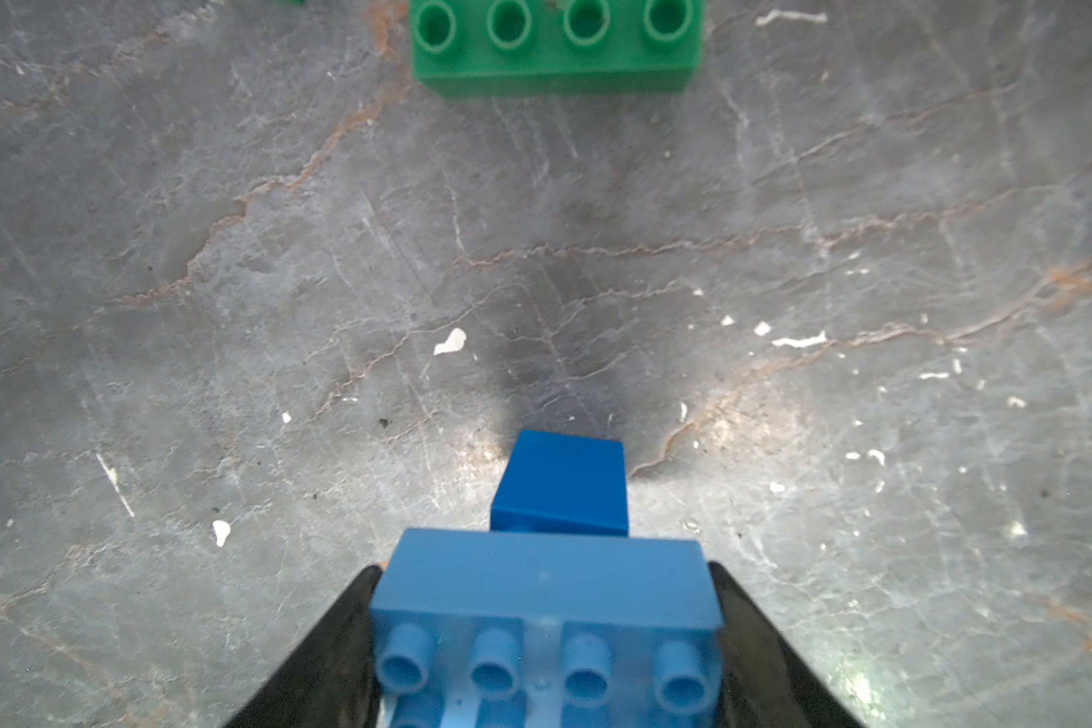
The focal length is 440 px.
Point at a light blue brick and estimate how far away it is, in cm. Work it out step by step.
Position in the image: (534, 630)
Opposite edges: (375, 628), (719, 628)
Size in pixels = 719 - 375 = 344 px
Physical size ≈ 5.9 cm
Distance = focal length · physical size / size in pixels = 440 · 5.9 / 344 = 7.5 cm
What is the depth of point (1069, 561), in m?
0.12
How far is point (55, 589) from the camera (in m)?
0.18
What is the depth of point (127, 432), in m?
0.16
